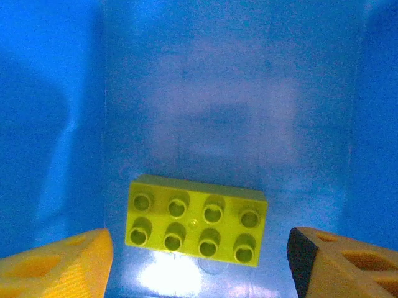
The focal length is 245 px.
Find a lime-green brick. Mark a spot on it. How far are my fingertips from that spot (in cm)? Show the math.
Where the fingertips would meet: at (200, 241), depth ≈ 9.3 cm
Lime-green brick: at (197, 218), depth ≈ 11.7 cm
Forward = object depth - fingertip depth = 11.7 - 9.3 = 2.4 cm
Right of the fingertips ≈ -0.1 cm
Down from the fingertips ≈ -0.2 cm
Straight-line distance = √(forward² + right² + down²) = √(2.4² + (-0.1)² + (-0.2)²) = 2.4 cm
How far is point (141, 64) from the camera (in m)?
0.133
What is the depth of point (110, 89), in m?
0.137
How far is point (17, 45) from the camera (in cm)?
9.2
